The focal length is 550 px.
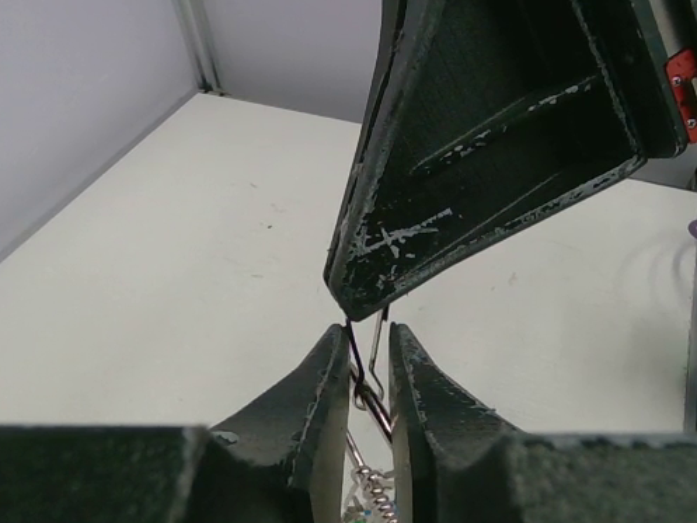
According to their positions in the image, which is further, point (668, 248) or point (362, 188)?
point (668, 248)

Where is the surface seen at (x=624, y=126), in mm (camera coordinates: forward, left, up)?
(125, -64, 31)

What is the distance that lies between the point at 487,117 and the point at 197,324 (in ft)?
1.508

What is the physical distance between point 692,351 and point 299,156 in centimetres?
49.3

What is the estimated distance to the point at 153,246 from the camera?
62.6 centimetres

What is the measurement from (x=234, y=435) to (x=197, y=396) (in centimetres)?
44.1

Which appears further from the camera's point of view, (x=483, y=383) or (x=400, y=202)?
(x=483, y=383)

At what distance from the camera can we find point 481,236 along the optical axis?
0.138m

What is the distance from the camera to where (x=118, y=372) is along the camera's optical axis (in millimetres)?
515

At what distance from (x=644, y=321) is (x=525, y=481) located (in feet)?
1.775

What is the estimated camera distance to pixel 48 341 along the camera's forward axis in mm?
547

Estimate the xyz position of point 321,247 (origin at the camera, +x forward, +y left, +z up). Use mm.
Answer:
(601, 28, 15)

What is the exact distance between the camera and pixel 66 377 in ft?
1.689

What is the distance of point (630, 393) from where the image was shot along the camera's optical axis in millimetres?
453

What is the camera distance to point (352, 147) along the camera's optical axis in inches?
28.31

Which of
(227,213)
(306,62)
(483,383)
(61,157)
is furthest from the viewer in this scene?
(306,62)

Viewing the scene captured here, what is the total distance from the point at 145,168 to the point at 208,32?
0.259m

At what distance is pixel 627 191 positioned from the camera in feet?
2.045

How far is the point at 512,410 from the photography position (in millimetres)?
453

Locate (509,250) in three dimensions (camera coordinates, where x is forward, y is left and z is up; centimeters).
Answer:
(57.5, -17.1, 1.2)

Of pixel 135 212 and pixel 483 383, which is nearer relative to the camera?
pixel 483 383

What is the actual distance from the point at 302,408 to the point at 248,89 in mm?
868

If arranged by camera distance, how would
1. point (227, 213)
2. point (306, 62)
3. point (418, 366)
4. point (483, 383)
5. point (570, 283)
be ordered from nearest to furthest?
point (418, 366) → point (483, 383) → point (570, 283) → point (227, 213) → point (306, 62)
